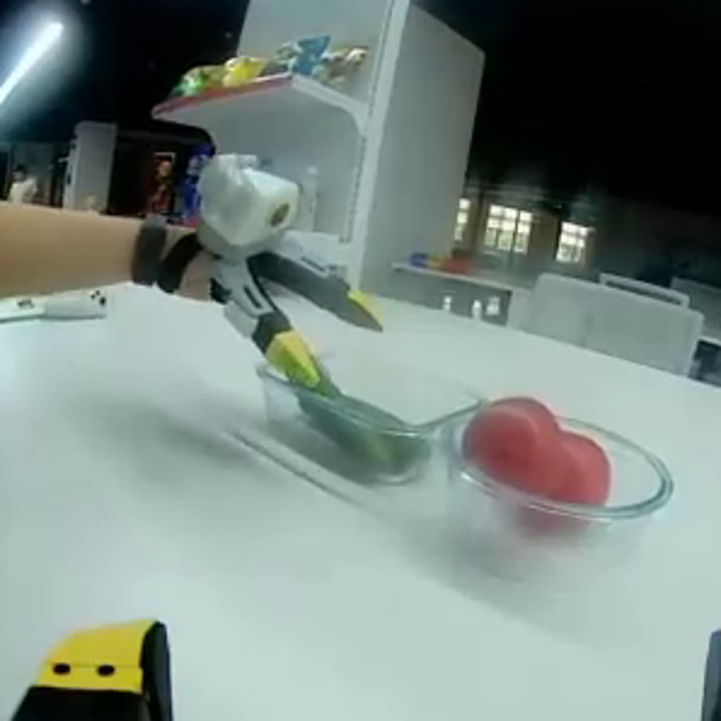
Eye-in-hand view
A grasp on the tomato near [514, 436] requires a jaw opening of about 63 mm.
